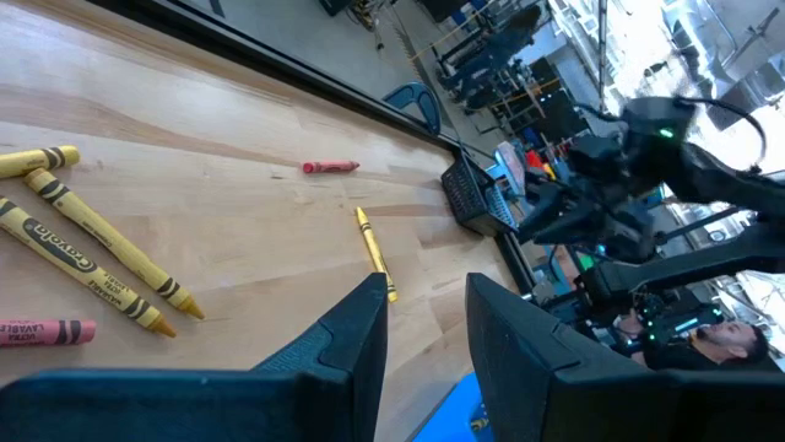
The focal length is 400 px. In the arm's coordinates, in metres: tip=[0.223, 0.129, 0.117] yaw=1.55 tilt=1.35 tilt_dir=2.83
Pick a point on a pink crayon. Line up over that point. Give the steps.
Pink crayon: at (20, 332)
Going straight down, the gripper lands at: (163, 424)
Gap right in the image ≈ -0.062 m
Gap up in the image ≈ 0.008 m
Image right, in the arm's axes = (cos(yaw), sin(yaw)) = (cos(1.55), sin(1.55)) = (0.021, 1.000)
Image up, in the arm's axes = (-sin(yaw), cos(yaw)) = (-1.000, 0.021)
Move = gap right × image right + gap up × image up = -0.062 × (0.021, 1.000) + 0.008 × (-1.000, 0.021) = (-0.009, -0.062) m
New position = tip + move = (0.223, 0.129) + (-0.009, -0.062) = (0.214, 0.067) m
Distance to move = √((-0.009)² + (-0.062)²) = 0.063 m
Lined up before moving (within 0.02 m)? 0.063 ≥ 0.02, so no
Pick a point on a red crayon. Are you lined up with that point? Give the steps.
Red crayon: at (328, 166)
Going straight down, the gripper lands at: (163, 424)
Gap right in the image ≈ 0.042 m
Gap up in the image ≈ 0.242 m
Image right, in the arm's axes = (cos(yaw), sin(yaw)) = (cos(1.55), sin(1.55)) = (0.021, 1.000)
Image up, in the arm's axes = (-sin(yaw), cos(yaw)) = (-1.000, 0.021)
Move = gap right × image right + gap up × image up = 0.042 × (0.021, 1.000) + 0.242 × (-1.000, 0.021) = (-0.241, 0.047) m
New position = tip + move = (0.223, 0.129) + (-0.241, 0.047) = (-0.018, 0.176) m
Distance to move = √((-0.241)² + 0.047²) = 0.246 m
Lined up (within 0.02 m)? 0.246 ≥ 0.02, so no
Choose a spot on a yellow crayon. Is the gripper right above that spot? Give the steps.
Yellow crayon: at (42, 182)
Going straight down, the gripper lands at: (163, 424)
Gap right in the image ≈ -0.092 m
Gap up in the image ≈ 0.065 m
Image right, in the arm's axes = (cos(yaw), sin(yaw)) = (cos(1.55), sin(1.55)) = (0.021, 1.000)
Image up, in the arm's axes = (-sin(yaw), cos(yaw)) = (-1.000, 0.021)
Move = gap right × image right + gap up × image up = -0.092 × (0.021, 1.000) + 0.065 × (-1.000, 0.021) = (-0.067, -0.091) m
New position = tip + move = (0.223, 0.129) + (-0.067, -0.091) = (0.156, 0.038) m
Distance to move = √((-0.067)² + (-0.091)²) = 0.113 m
Lined up (within 0.02 m)? 0.113 ≥ 0.02, so no
